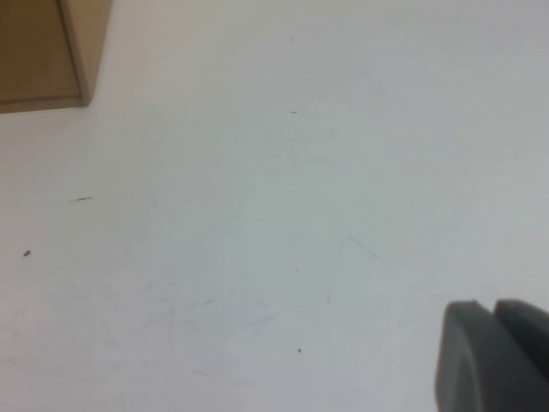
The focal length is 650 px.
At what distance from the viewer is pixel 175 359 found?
0.890 feet

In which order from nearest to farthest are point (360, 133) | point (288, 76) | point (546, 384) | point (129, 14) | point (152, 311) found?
point (546, 384)
point (152, 311)
point (360, 133)
point (288, 76)
point (129, 14)

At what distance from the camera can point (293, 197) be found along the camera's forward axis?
1.146ft

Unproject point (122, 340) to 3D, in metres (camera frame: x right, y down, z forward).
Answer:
(-0.066, 0.059, 0.280)

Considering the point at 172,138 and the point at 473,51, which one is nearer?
the point at 172,138

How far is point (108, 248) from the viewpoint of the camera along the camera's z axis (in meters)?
0.325

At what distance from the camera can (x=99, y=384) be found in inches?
10.36

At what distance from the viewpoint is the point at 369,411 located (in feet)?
0.818

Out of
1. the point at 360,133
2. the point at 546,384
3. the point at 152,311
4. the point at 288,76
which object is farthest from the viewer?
the point at 288,76

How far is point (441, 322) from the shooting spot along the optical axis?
0.920 feet

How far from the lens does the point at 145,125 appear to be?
411 millimetres

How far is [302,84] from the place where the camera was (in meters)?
0.439

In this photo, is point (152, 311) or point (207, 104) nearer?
point (152, 311)

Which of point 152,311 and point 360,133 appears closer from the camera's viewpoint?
point 152,311

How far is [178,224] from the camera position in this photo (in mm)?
337

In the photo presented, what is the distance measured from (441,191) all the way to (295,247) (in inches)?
3.37

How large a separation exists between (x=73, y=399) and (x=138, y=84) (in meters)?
0.253

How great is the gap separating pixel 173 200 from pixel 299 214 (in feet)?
0.228

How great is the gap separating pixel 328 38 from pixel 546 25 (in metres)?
0.152

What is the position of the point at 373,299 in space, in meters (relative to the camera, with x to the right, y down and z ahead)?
(0.043, 0.042, 0.292)

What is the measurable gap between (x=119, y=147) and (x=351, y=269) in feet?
0.554

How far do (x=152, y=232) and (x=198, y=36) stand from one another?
0.222 metres

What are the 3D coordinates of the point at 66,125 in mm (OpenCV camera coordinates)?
(-133, -52, 416)
